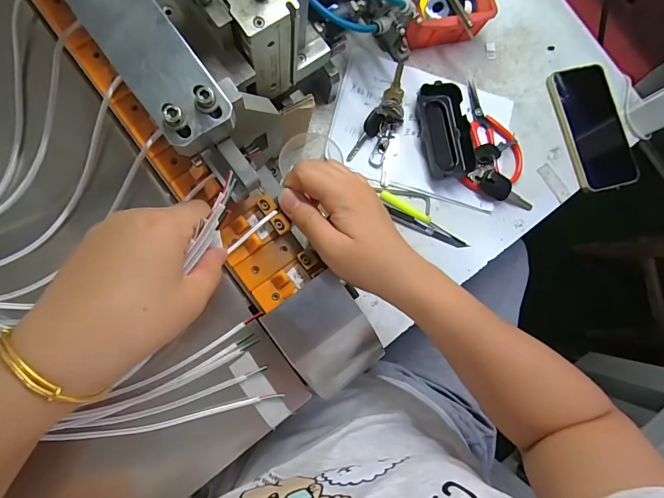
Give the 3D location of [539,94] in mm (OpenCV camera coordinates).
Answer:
(265, -198, 474)

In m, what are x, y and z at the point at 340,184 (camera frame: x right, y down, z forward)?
(0.006, -0.045, 0.259)

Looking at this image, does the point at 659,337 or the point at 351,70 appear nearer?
the point at 351,70

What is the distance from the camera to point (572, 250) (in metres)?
1.347

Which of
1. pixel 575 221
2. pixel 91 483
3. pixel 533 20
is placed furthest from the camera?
pixel 575 221

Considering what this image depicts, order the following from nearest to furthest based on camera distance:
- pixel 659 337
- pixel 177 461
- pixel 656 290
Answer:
pixel 177 461, pixel 656 290, pixel 659 337

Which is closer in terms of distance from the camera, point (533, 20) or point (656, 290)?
point (533, 20)

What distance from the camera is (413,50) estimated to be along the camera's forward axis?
1.485ft

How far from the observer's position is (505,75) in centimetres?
47.3

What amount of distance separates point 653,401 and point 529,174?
0.666 meters

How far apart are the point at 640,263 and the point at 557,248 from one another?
15.67 inches

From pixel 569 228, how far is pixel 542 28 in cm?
105.2

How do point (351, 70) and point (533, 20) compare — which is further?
point (533, 20)

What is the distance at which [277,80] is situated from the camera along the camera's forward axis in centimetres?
30.5

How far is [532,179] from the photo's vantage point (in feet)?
1.508

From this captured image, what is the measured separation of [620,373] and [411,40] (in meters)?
0.920

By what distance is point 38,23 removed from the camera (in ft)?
0.961

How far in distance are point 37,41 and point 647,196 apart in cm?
140.9

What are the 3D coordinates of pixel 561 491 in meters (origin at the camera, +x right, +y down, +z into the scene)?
(0.161, 0.171, 0.261)

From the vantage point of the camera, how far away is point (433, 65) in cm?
46.0

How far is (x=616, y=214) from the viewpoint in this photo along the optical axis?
1.168m

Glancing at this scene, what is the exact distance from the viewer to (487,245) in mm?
438

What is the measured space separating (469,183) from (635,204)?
1013 millimetres
